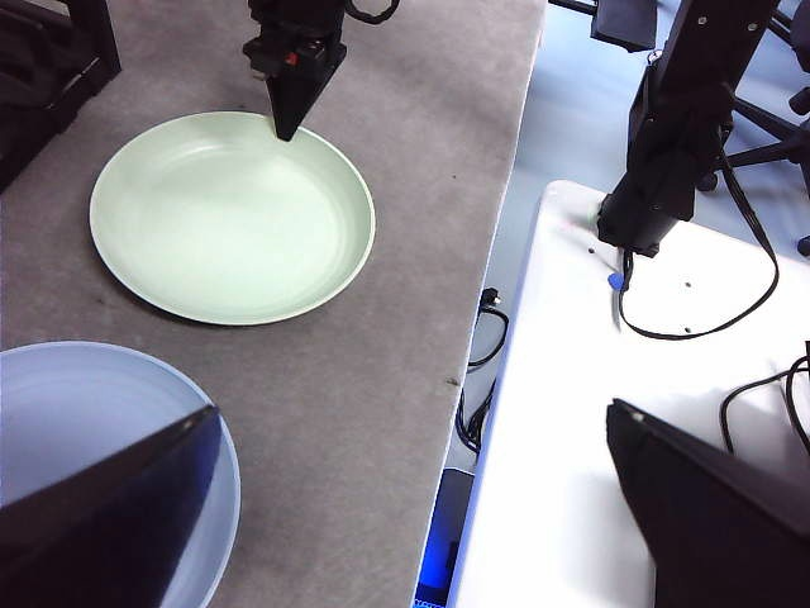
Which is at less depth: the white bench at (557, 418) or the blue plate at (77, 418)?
the blue plate

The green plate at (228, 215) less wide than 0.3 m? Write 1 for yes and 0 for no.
1

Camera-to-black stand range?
about 0.442 m

